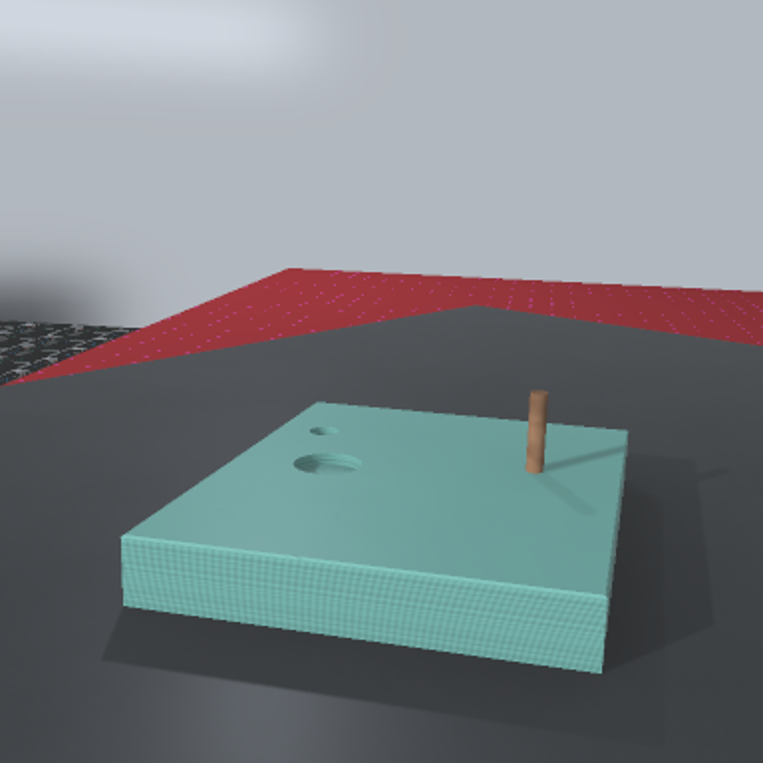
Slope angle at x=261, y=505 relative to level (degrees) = 0°
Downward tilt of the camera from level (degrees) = 13°
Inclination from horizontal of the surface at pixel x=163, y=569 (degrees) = 90°
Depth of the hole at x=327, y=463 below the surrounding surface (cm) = 0.3 centimeters
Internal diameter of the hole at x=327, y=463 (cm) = 1.9 centimeters
